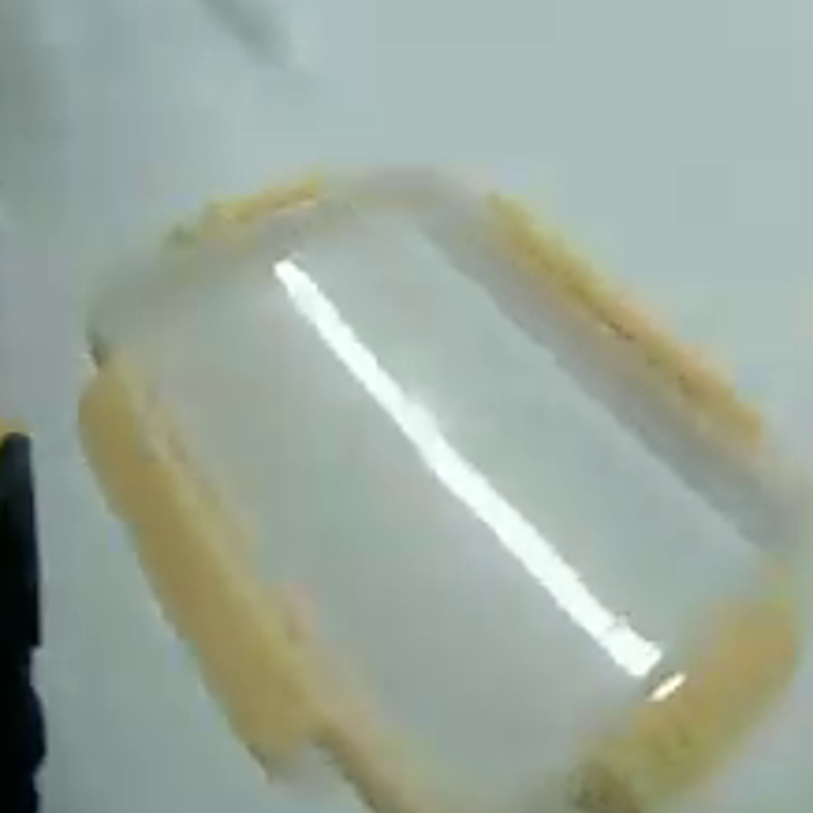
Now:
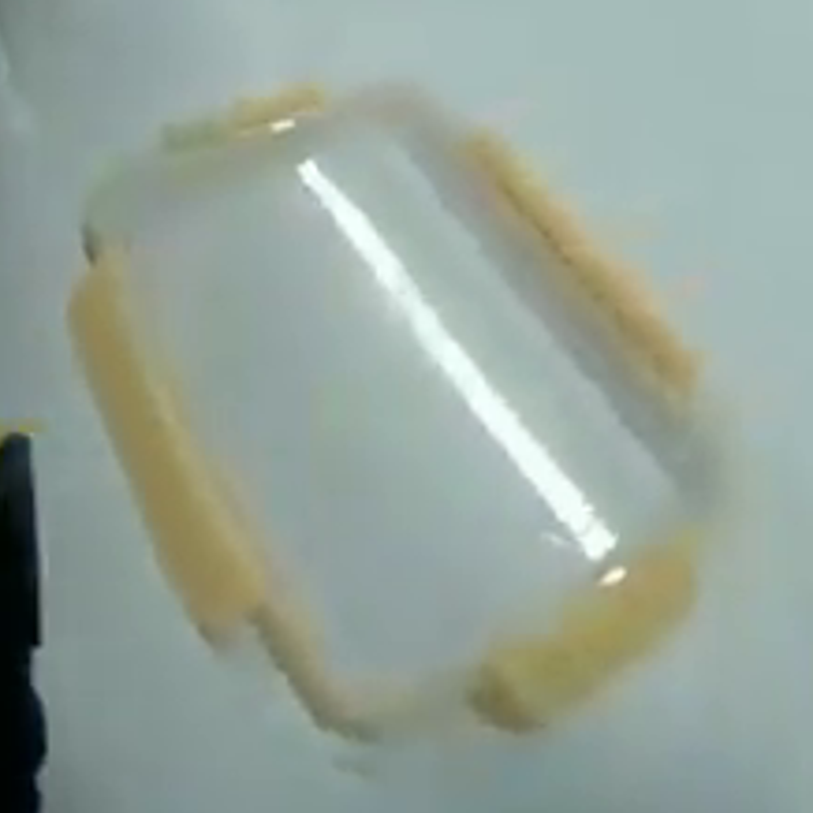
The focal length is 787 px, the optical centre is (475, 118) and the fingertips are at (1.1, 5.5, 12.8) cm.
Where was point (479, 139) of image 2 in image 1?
[505, 218]
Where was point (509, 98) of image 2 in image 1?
[525, 174]
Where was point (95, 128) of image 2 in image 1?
[91, 229]
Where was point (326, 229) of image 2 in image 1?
[352, 317]
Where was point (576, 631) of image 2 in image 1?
[680, 713]
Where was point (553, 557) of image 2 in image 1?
[641, 638]
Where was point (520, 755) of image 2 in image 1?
out of view
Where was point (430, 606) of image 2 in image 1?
[513, 704]
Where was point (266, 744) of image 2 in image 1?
out of view
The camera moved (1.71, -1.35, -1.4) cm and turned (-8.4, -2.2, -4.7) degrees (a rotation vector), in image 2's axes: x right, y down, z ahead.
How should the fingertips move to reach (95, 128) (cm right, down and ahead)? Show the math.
Match in image 1: (91, 229)
Lens distortion: too large to triangulate
Depth ≈ 28.3 cm
Right of the camera ≈ -14.9 cm
Down from the camera ≈ 0.4 cm
From the fingertips = (right, down, depth) - fingertips = (-14.9, 0.4, 28.3) - (1.1, 5.5, 12.8) = (-16.0, -5.1, 15.5) cm
Is that point where the fingertips would close? no
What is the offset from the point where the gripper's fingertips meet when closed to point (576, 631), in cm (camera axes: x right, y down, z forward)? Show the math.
Match in image 1: (680, 713)
Lens distortion: too large to triangulate
Depth ≈ 17.8 cm
Right of the camera ≈ 2.7 cm
Down from the camera ≈ 13.8 cm
From the fingertips = (right, down, depth) - fingertips = (2.7, 13.8, 17.8) - (1.1, 5.5, 12.8) = (1.6, 8.3, 5.0) cm
Is that point where the fingertips would close? no
